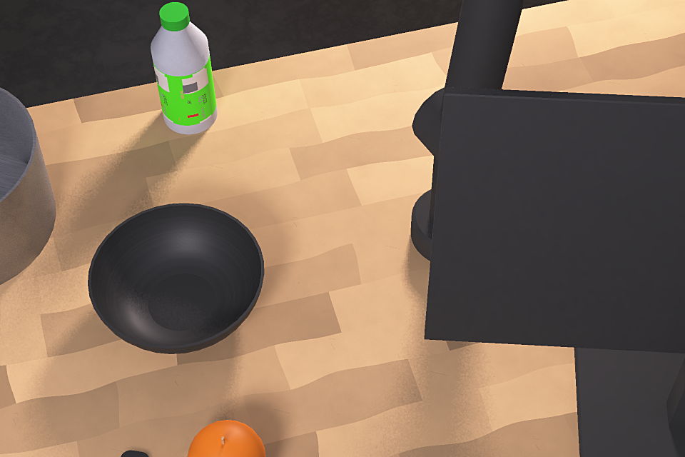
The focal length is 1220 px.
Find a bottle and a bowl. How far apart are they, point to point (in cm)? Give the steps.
Bottle: at (183, 72), depth ≈ 129.1 cm
Bowl: at (176, 278), depth ≈ 124.8 cm
Offset across the image ≈ 21.5 cm
Depth offset = 129.1 - 124.8 = 4.3 cm
Total distance = √(offset across the image² + depth offset²) = √(21.5² + 4.3²) = 21.9 cm
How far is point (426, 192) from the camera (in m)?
1.275
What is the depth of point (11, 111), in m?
1.275
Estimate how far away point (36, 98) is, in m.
2.606
